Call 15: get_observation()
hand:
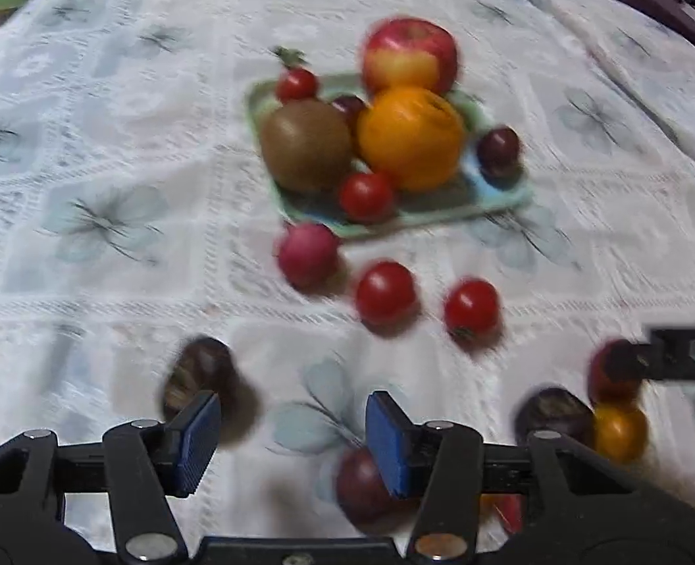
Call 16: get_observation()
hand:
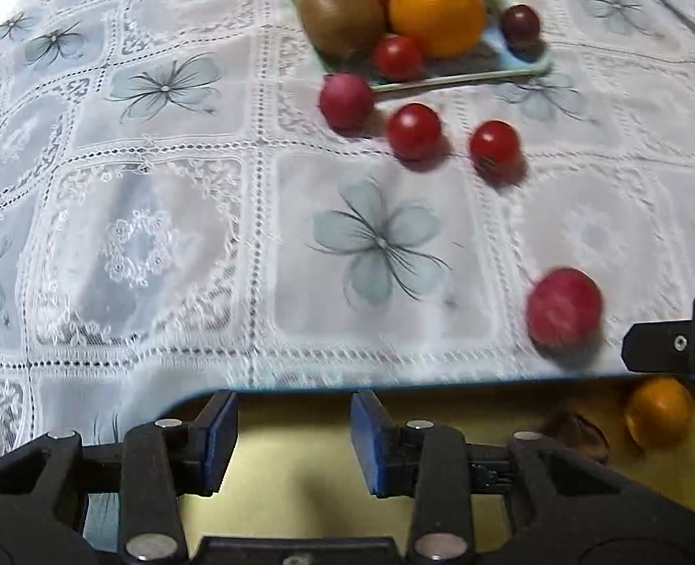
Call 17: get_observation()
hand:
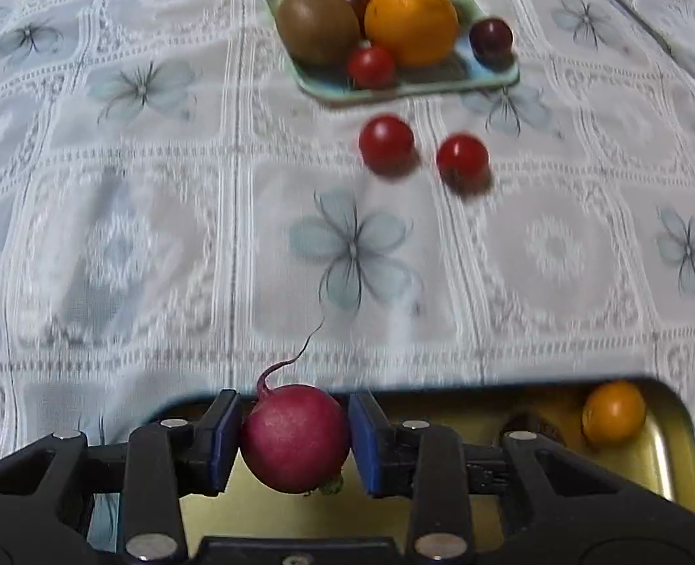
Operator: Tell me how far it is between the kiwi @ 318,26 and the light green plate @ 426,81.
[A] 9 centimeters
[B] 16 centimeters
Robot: [A] 9 centimeters
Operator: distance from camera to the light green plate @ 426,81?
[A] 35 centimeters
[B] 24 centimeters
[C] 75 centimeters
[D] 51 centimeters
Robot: [A] 35 centimeters
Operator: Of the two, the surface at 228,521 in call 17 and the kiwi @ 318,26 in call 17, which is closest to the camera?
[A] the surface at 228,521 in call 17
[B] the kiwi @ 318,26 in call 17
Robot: [A] the surface at 228,521 in call 17
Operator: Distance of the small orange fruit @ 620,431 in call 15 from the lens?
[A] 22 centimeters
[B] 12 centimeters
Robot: [A] 22 centimeters
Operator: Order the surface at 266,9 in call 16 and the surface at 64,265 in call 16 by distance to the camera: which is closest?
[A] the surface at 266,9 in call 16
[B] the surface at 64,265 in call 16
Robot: [B] the surface at 64,265 in call 16
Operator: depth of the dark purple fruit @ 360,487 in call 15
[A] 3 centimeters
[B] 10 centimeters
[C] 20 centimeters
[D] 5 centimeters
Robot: [C] 20 centimeters
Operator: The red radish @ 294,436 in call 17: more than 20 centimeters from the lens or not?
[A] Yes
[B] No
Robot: [B] No
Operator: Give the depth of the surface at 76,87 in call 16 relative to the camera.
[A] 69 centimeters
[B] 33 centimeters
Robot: [B] 33 centimeters
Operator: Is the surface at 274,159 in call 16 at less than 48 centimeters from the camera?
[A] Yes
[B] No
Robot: [A] Yes
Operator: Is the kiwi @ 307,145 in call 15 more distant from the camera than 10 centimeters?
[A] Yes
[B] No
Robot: [A] Yes
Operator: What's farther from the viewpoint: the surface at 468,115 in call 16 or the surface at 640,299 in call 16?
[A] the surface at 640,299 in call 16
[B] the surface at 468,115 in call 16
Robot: [B] the surface at 468,115 in call 16
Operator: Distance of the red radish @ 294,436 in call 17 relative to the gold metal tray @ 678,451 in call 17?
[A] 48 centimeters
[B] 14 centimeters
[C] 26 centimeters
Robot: [C] 26 centimeters
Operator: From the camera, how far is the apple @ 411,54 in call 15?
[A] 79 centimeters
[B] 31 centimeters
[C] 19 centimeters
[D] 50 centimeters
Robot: [B] 31 centimeters
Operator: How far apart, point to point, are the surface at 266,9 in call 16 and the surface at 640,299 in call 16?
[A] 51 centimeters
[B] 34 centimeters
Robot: [B] 34 centimeters
